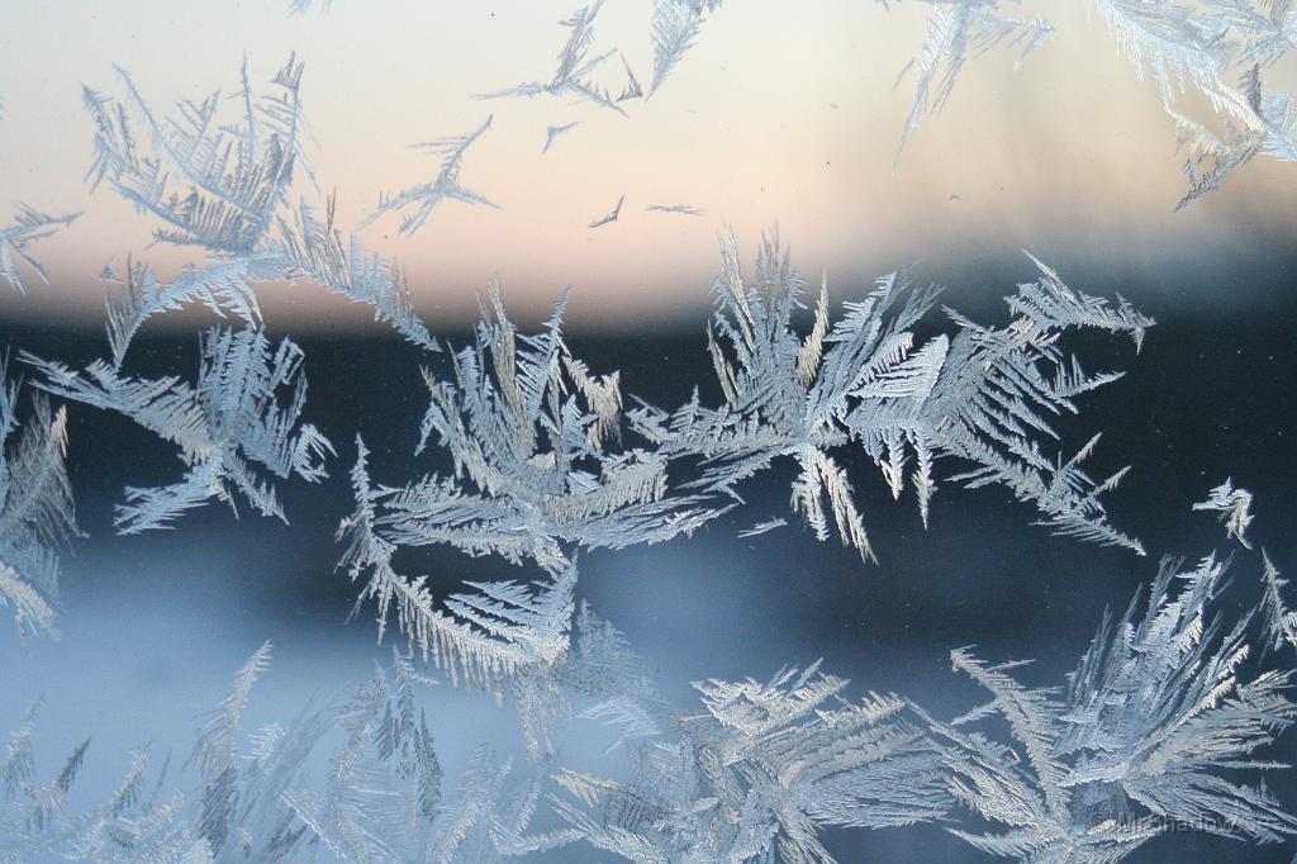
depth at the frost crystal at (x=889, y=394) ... 0.08 m.
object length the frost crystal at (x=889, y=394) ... 0.04 m.
